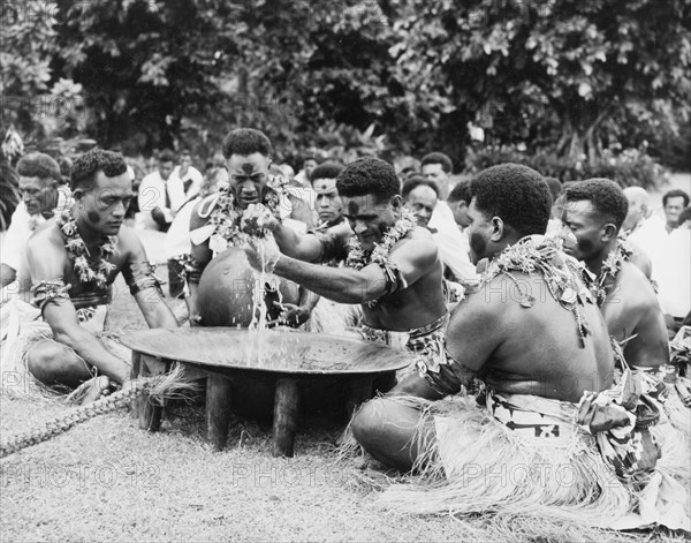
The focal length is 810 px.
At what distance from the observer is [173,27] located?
14031 millimetres

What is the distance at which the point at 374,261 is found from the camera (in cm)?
415

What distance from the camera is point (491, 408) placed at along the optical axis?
3.52 m

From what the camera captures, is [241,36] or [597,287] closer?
[597,287]

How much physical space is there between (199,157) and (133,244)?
31.2 feet

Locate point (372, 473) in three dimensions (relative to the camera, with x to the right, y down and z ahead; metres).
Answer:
(0.12, 0.92, 3.70)

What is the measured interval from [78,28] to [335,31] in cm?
447

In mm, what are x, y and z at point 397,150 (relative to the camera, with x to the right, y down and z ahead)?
(978, -2256, 15086)

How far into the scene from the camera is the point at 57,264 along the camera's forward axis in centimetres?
489

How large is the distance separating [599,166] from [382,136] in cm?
405

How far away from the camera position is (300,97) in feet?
48.1

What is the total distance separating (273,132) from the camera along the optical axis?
47.4 feet

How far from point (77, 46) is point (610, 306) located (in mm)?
12251

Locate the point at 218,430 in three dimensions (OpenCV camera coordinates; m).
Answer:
(-0.63, 0.79, 4.00)

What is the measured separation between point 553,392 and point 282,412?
1286 mm

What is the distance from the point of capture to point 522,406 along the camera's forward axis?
3379 millimetres

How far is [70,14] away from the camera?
13.8 m

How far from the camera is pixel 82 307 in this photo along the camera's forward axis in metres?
5.23

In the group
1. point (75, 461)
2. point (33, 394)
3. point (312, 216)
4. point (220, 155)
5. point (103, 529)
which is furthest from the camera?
point (220, 155)

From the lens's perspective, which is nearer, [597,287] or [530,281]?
[530,281]

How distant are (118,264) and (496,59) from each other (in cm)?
1054

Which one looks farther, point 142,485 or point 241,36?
point 241,36

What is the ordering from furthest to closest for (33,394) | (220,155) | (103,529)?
(220,155) → (33,394) → (103,529)
